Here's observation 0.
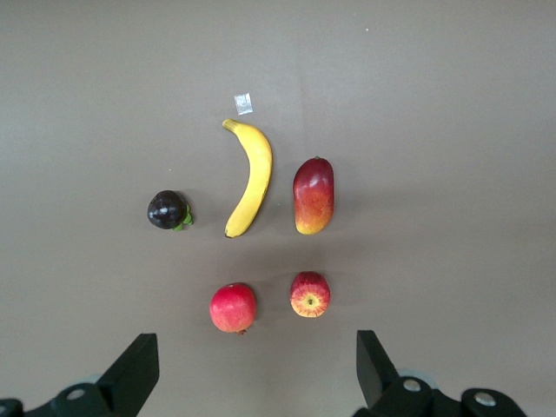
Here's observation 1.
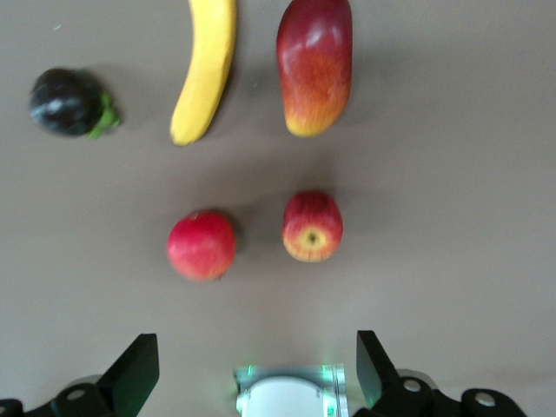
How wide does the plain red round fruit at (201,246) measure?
Roughly 0.079 meters.
